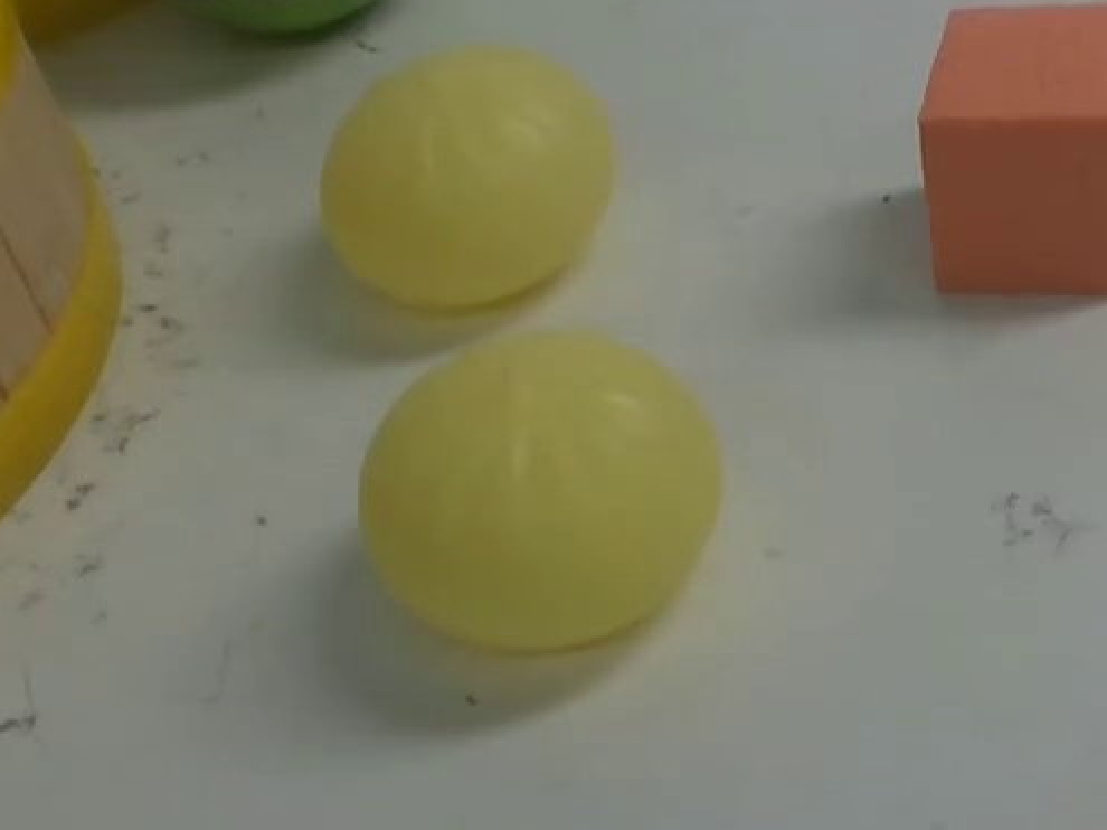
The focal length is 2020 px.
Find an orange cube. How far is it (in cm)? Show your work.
Location: (1041, 88)
Edge pixels: (1036, 7), (1036, 294)
Span in the image = 294 − 7 = 287 px
Actual span ≈ 4.7 cm
Distance = focal length × actual span / span in the image = 2020 × 4.7 / 287 = 33.1 cm
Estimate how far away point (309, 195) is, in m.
0.408
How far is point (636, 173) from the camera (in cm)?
39.0
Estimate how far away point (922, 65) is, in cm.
39.7
